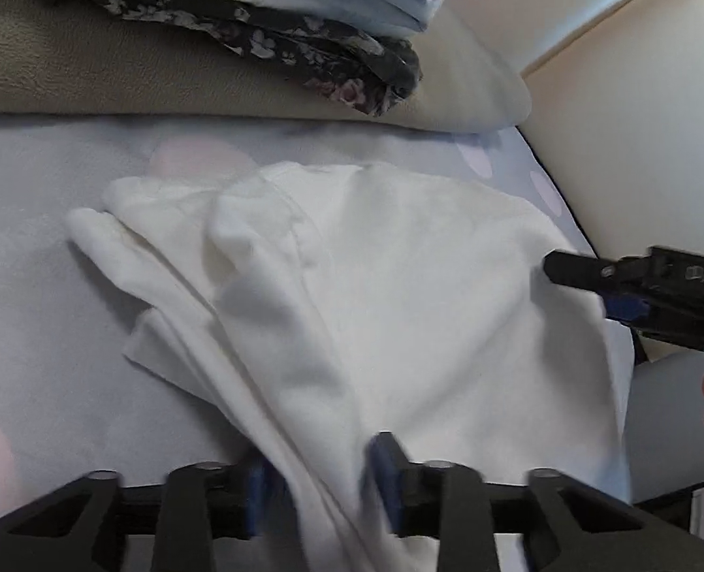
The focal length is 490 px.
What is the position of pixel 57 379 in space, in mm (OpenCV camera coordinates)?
(-96, 29, 136)

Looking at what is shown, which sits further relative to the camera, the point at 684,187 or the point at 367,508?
the point at 684,187

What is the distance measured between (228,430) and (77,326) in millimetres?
67

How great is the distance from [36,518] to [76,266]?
0.366 feet

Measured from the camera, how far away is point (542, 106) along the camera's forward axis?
665mm

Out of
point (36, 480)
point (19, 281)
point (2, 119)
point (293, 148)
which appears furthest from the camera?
point (293, 148)

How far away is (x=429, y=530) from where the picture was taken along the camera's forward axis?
9.9 centimetres

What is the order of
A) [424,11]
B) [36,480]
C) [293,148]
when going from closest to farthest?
[36,480] < [424,11] < [293,148]

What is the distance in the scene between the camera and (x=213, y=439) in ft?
0.536

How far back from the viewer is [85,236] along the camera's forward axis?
0.504 ft

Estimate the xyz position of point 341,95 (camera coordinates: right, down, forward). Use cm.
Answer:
(-0.5, -11.4, 27.5)

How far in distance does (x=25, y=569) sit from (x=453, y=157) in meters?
0.451

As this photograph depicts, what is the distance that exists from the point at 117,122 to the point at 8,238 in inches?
3.40

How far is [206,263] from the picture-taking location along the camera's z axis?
0.152 m

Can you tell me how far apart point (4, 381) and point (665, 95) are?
76.9cm

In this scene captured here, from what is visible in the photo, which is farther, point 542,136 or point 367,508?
point 542,136

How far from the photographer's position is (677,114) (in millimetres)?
552

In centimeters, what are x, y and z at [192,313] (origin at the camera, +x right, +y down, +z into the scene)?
(-4.9, 0.8, 14.5)

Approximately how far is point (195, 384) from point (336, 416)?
56 mm

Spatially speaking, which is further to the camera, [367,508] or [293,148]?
[293,148]

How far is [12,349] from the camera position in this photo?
129 mm

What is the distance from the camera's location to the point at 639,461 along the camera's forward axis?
2.570ft

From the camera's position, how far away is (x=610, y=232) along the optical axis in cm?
66.1
